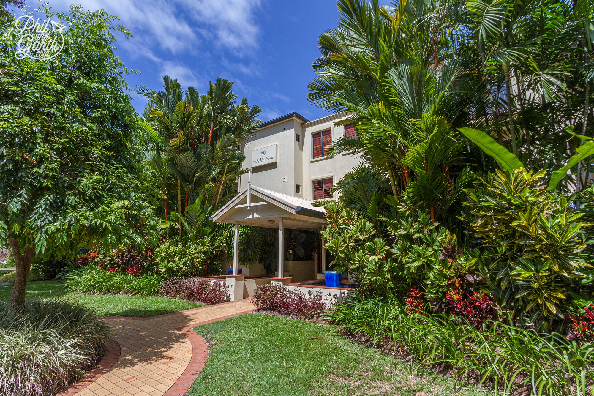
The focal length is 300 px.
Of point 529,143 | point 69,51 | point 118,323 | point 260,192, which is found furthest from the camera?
point 260,192

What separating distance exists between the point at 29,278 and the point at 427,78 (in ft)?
72.0

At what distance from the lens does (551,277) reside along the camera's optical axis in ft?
14.4

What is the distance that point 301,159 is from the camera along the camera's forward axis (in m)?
18.2

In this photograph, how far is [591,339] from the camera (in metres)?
4.16

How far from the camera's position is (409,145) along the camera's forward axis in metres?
6.07

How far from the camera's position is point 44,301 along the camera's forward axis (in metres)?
6.22

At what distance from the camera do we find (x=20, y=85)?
4.76 metres

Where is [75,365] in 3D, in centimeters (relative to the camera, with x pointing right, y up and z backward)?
(-337, -255, -462)

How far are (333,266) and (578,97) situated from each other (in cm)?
927

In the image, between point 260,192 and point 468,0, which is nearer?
point 468,0

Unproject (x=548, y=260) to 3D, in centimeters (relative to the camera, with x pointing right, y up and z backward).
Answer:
(365, -90, -441)

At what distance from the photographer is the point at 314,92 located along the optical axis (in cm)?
876

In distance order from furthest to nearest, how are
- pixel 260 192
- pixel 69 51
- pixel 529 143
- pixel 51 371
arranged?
pixel 260 192, pixel 529 143, pixel 69 51, pixel 51 371

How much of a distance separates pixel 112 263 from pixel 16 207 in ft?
34.9

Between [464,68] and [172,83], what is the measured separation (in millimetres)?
12782

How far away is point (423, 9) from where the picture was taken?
744 centimetres

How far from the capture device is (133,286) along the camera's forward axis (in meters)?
12.1

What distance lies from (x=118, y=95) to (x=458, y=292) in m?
7.44

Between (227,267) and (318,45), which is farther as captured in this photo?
(227,267)

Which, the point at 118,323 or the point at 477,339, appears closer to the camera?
the point at 477,339

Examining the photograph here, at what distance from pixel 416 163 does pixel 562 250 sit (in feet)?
8.56

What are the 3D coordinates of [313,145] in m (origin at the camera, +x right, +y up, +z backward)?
(0.98, 3.12, -18.00)
